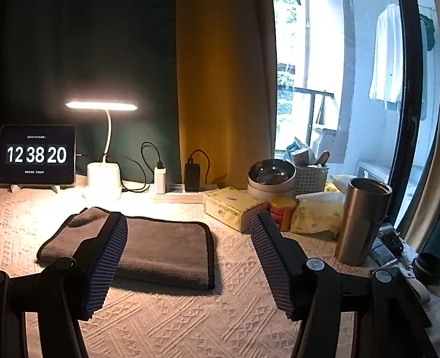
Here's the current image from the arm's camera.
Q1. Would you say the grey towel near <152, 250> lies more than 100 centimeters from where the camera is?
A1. no

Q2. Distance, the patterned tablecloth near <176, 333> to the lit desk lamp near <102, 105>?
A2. 44.8 centimeters

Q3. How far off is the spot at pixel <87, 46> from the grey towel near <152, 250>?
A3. 56.2 centimeters

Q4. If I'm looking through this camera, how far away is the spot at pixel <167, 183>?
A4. 71.2 centimeters

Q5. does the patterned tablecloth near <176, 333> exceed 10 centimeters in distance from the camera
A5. yes

